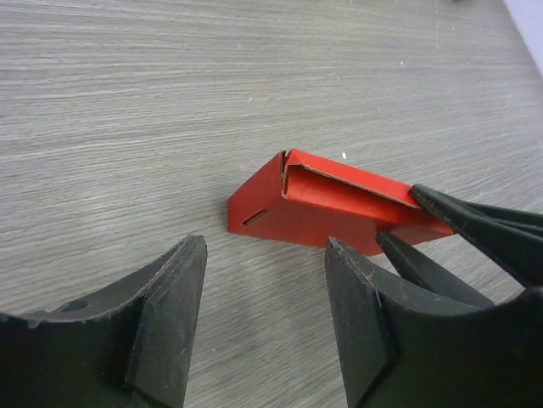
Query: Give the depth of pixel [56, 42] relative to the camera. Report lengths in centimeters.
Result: 21.3 centimeters
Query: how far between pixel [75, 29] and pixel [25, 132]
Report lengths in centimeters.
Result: 8.3 centimeters
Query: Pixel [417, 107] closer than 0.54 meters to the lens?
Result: yes
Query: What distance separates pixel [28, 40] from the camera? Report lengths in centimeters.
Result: 20.6 centimeters
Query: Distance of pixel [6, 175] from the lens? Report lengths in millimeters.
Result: 180 millimeters
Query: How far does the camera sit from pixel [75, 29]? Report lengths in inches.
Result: 8.7 inches
